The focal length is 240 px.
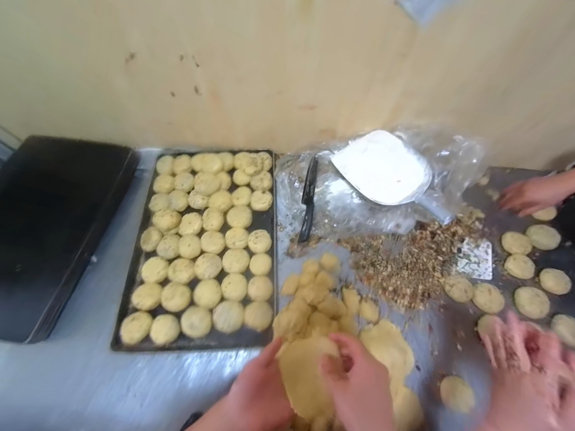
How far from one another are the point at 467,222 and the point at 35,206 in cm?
124.4

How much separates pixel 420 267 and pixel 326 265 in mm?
246

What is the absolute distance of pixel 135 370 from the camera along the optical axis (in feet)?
1.87

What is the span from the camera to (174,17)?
0.48 meters

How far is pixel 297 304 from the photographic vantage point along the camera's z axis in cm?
58.8

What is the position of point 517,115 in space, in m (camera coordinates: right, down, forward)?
(0.582, -0.253, 0.614)

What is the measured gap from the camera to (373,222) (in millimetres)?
614

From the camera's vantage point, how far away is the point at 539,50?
47.5cm

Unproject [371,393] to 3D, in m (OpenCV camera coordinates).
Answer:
(0.102, 0.218, 0.296)

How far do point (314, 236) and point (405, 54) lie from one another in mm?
467

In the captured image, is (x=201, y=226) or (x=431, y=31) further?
(x=201, y=226)

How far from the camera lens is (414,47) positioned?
0.49m

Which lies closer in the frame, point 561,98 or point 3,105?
point 561,98

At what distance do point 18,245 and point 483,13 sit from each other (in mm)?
1185

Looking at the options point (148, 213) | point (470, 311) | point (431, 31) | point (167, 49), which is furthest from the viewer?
point (148, 213)

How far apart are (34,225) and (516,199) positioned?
135.3 centimetres

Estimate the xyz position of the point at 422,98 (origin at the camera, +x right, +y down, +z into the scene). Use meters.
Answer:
(0.329, -0.284, 0.589)

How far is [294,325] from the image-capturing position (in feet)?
1.72

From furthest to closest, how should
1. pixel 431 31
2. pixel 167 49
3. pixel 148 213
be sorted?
pixel 148 213 > pixel 167 49 > pixel 431 31

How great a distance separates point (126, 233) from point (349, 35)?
0.75 metres

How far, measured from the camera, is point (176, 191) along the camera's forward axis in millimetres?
732

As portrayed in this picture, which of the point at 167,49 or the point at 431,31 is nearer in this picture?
the point at 431,31

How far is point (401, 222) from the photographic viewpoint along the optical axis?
0.61 m
